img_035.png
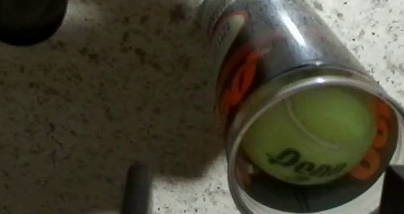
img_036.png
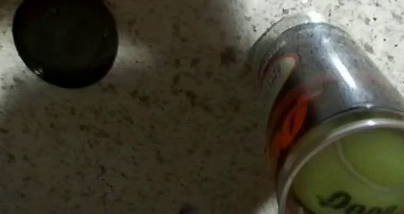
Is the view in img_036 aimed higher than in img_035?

yes

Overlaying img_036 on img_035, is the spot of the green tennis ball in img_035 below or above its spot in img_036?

above

